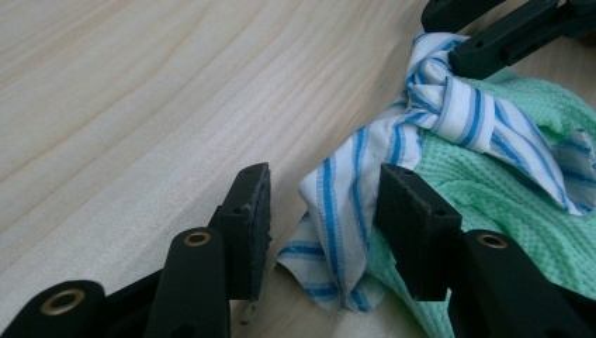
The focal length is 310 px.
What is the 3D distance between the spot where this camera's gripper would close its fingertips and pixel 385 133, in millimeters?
31

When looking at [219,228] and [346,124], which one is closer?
[219,228]

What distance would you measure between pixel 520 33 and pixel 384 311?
12.4 cm

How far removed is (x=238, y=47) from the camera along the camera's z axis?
0.146 meters

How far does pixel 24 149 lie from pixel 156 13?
82mm

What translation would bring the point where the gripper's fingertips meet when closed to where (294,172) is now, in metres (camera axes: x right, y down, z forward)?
(-0.011, -0.006, 0.013)

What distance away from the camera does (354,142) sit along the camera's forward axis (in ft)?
0.375

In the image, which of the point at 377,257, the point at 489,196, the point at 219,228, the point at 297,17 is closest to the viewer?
the point at 219,228

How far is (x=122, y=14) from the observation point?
14.1cm

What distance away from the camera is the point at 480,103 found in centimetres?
11.8

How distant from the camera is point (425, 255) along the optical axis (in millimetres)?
70

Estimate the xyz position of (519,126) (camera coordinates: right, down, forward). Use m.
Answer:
(0.088, -0.017, 0.120)

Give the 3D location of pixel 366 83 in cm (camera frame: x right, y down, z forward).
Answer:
(3.4, -4.2, 15.1)

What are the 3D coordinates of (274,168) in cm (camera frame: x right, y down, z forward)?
(-1.0, 0.0, 12.6)

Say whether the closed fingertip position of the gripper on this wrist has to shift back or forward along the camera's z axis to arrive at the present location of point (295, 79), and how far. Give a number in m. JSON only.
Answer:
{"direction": "forward", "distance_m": 0.031}

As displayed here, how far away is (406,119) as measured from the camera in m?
0.120

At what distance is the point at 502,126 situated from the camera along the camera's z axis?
0.386 ft

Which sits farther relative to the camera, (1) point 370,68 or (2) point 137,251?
(1) point 370,68

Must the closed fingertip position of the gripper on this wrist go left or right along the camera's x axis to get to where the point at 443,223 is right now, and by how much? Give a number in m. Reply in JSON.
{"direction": "right", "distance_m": 0.023}

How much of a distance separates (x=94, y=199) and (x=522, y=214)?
0.524 ft

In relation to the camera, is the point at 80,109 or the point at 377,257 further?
the point at 80,109

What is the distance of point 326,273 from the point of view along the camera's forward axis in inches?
4.41

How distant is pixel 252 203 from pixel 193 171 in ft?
0.174

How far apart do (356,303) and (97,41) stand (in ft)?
0.503

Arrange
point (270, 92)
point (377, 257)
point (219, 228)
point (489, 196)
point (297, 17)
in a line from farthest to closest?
point (297, 17), point (270, 92), point (489, 196), point (377, 257), point (219, 228)

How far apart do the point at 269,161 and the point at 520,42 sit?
11.6cm

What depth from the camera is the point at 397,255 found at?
8.3cm
